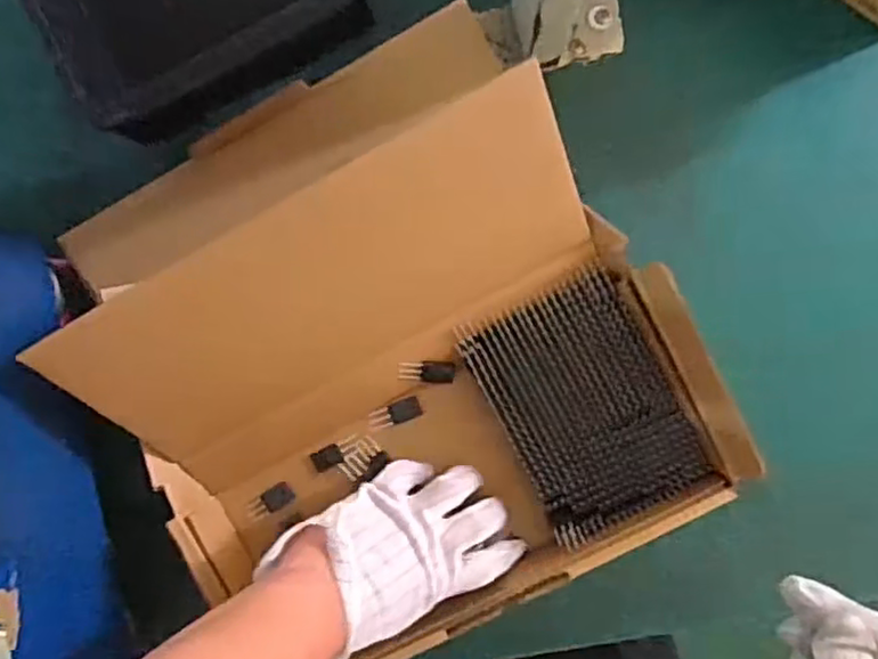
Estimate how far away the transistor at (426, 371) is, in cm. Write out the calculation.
Opposite edges: (400, 372), (458, 372)
Physical span ~ 4.1 cm
Span in the image = 458 - 400 = 58 px
Focal length ~ 750 px
Depth = focal length * physical span / span in the image = 750 * 4.1 / 58 = 53.0 cm
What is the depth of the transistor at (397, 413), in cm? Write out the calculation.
Opposite edges: (373, 424), (421, 402)
Physical span ~ 3.8 cm
Span in the image = sqrt((421 - 373)**2 + (424 - 402)**2) = 53 px
Depth = focal length * physical span / span in the image = 750 * 3.8 / 53 = 53.8 cm
